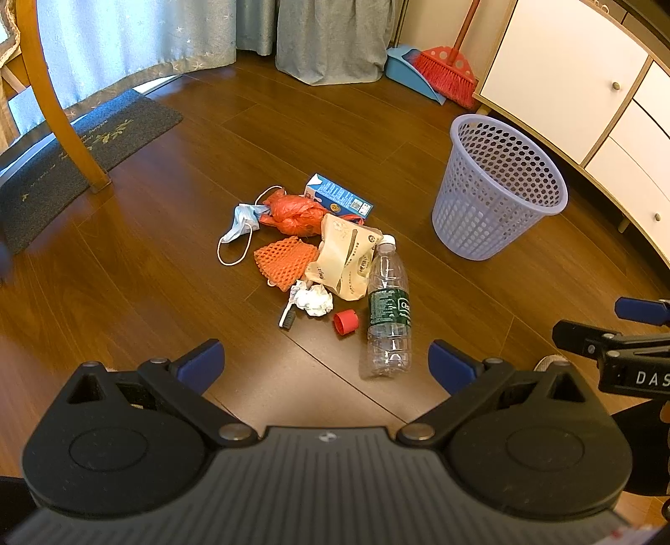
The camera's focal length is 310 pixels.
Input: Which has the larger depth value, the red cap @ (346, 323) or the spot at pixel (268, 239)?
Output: spot at pixel (268, 239)
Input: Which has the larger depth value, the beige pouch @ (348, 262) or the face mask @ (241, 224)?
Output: face mask
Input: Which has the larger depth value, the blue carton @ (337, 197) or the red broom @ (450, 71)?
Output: red broom
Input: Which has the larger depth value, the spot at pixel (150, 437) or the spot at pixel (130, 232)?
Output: spot at pixel (130, 232)
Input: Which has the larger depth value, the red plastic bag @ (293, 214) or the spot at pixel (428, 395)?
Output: red plastic bag @ (293, 214)
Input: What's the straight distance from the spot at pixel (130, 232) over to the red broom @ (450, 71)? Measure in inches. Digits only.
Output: 43.3
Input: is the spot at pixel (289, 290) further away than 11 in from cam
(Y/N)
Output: Y
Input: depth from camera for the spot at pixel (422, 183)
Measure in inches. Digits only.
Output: 27.4
